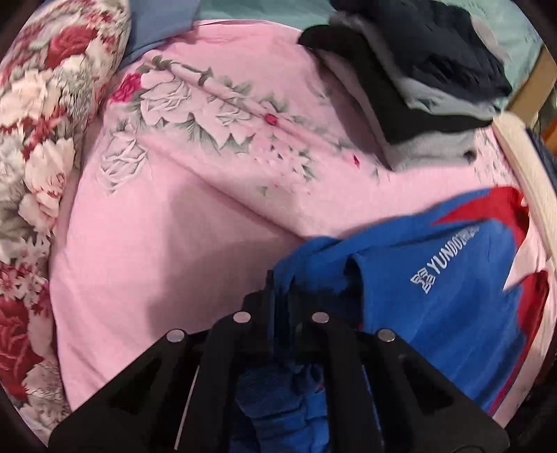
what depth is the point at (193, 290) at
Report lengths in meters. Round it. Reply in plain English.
The image puts the point at (193, 290) at a depth of 0.13 m.
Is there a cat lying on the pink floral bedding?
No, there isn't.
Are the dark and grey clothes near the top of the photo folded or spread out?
They are folded and stacked in a pile.
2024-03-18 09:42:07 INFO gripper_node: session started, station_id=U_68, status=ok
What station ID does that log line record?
The log line records the station ID U_68.
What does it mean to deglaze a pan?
Loosening browned bits with liquid.
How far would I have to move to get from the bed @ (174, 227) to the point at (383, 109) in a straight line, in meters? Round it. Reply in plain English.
The 3D distance between the bed @ (174, 227) and the point at (383, 109) comes to 0.19 m.
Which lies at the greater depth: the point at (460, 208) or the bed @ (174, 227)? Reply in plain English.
For the point at (460, 208) versus the bed @ (174, 227), the deeper object is the point at (460, 208).
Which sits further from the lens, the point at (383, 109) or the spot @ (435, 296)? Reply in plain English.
Given the spot @ (435, 296) and the point at (383, 109), the farther one from the lens is the point at (383, 109).
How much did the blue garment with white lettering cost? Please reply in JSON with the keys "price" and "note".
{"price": null, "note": "The photo doesn't show what the garment cost."}
